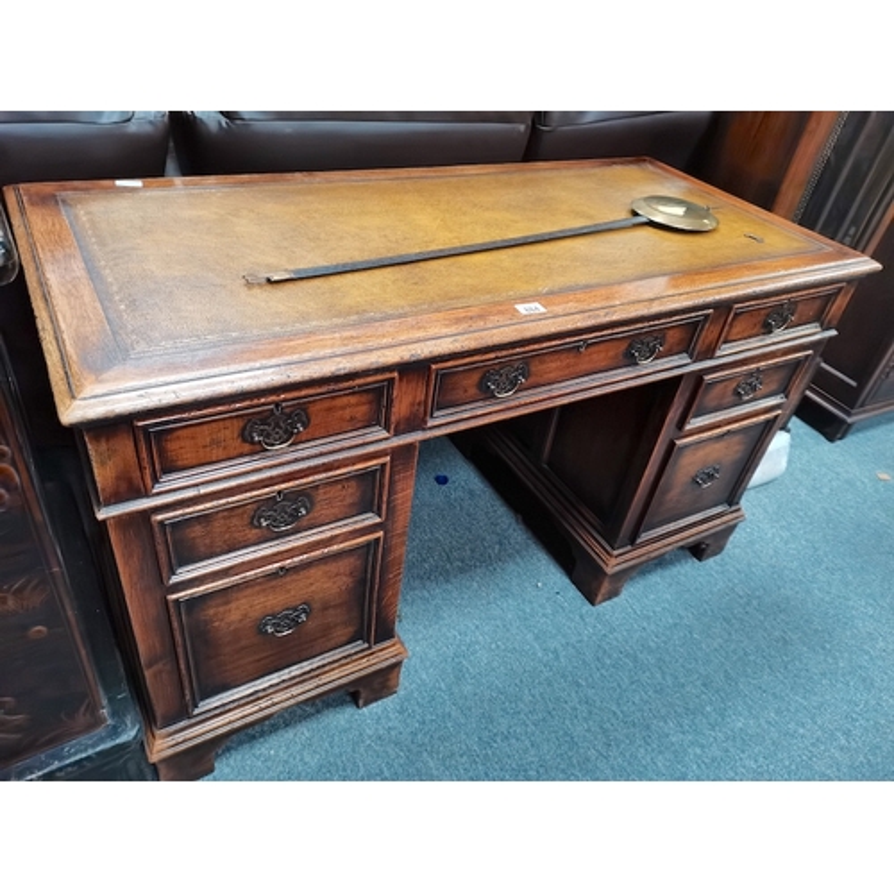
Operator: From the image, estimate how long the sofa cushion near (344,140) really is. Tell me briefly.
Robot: I make the sofa cushion near (344,140) about 0.7 m.
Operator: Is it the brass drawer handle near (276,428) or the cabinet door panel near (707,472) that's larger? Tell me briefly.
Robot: The cabinet door panel, I'd say.
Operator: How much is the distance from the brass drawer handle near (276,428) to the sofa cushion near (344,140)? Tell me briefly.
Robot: Roughly 0.7 m in a straight line.
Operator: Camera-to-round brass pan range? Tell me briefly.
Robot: It's 1.9 m away.
